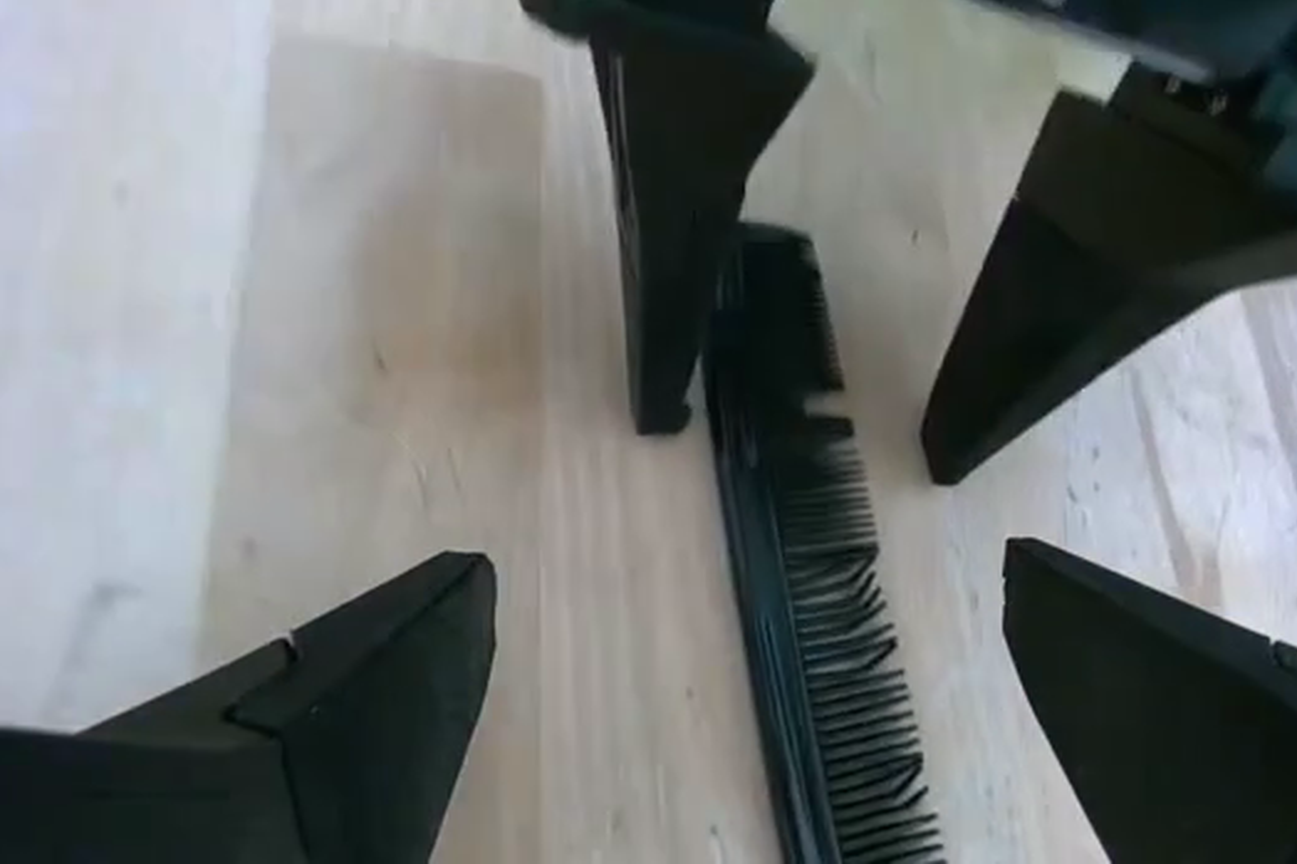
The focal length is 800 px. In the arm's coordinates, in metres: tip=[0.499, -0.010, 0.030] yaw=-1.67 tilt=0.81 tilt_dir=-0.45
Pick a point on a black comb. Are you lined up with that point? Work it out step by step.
Black comb: pixel (795, 595)
Where the gripper would land if lowered straight down: (666, 608)
Gap right in the image ≈ 0.025 m
Gap up in the image ≈ 0.003 m
Image right, in the arm's axes = (cos(yaw), sin(yaw)) = (cos(-1.67), sin(-1.67)) = (-0.099, -0.995)
Image up, in the arm's axes = (-sin(yaw), cos(yaw)) = (0.995, -0.099)
Move = gap right × image right + gap up × image up = 0.025 × (-0.099, -0.995) + 0.003 × (0.995, -0.099) = (0.001, -0.025) m
New position = tip + move = (0.499, -0.010) + (0.001, -0.025) = (0.500, -0.035) m
Length of the move = √(0.001² + (-0.025)²) = 0.025 m
Lined up (within 0.02 m)? 0.025 ≥ 0.02, so no
